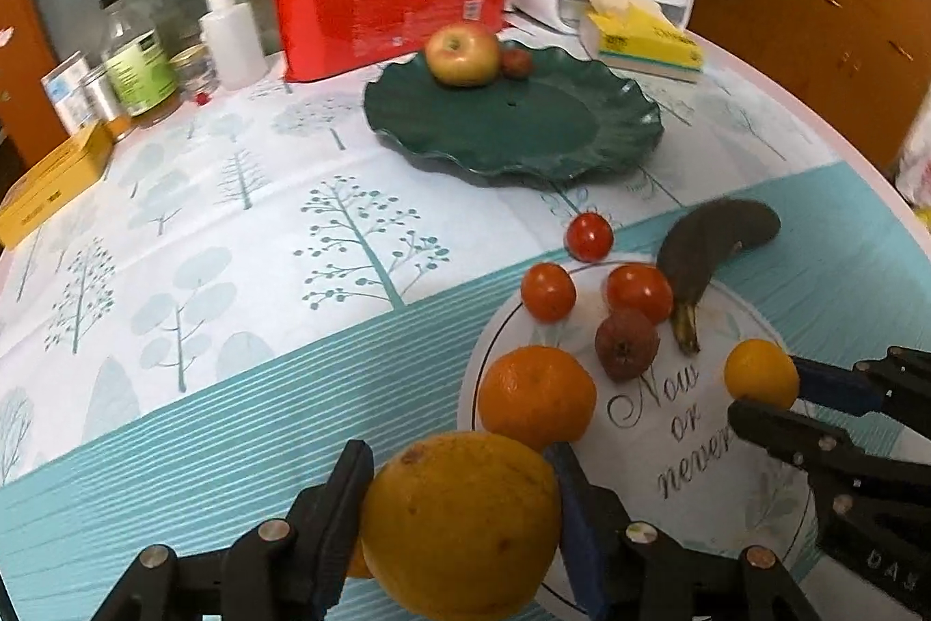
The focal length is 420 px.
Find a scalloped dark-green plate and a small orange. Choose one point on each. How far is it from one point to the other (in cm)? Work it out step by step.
Scalloped dark-green plate: at (569, 120), depth ≈ 30.0 cm
Small orange: at (535, 395), depth ≈ 15.0 cm
Gap across the image ≈ 21.3 cm
Depth gap = 30.0 − 15.0 = 15.0 cm
Straight-line distance = √(gap across the image² + depth gap²) = √(21.3² + 15.0²) = 26.1 cm
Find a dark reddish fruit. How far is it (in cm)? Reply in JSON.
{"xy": [626, 340], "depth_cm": 17.4}
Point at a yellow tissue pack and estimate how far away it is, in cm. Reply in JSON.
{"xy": [626, 31], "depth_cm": 33.7}
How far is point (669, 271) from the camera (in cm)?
19.7
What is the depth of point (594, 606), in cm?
6.6
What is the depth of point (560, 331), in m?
0.205
